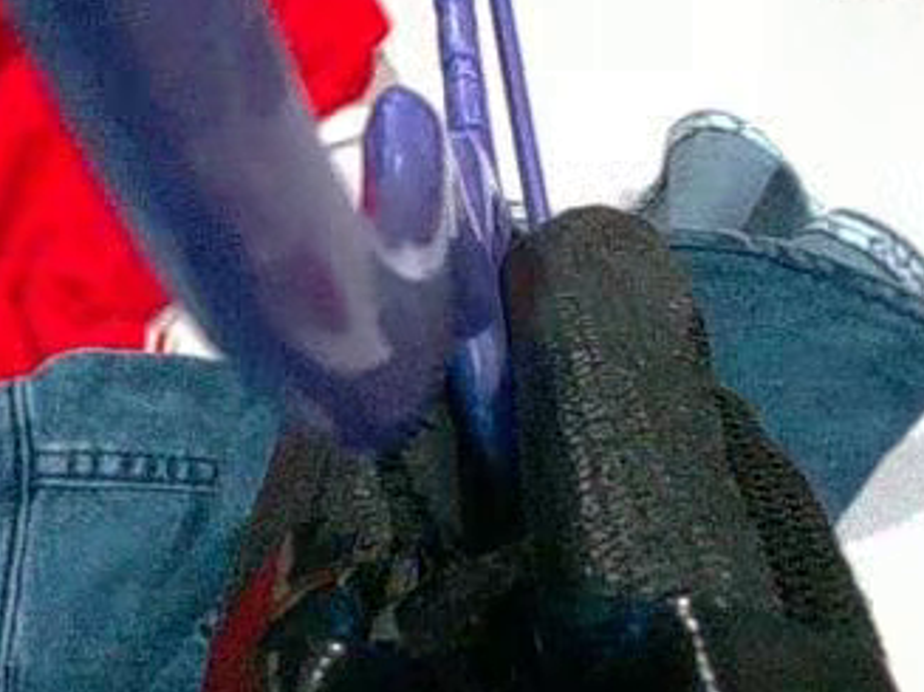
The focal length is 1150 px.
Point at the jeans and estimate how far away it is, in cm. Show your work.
Pixel: (832, 340)
Endpoints: (671, 140), (910, 426)
Apparent size = sqrt((910 - 671)**2 + (426 - 140)**2) = 373 px
True size ~ 11.9 cm
Distance from the camera = focal length * true size / apparent size = 1150 * 11.9 / 373 = 36.7 cm
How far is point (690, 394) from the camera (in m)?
0.069
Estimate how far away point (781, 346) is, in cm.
34.5
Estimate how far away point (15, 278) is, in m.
0.377
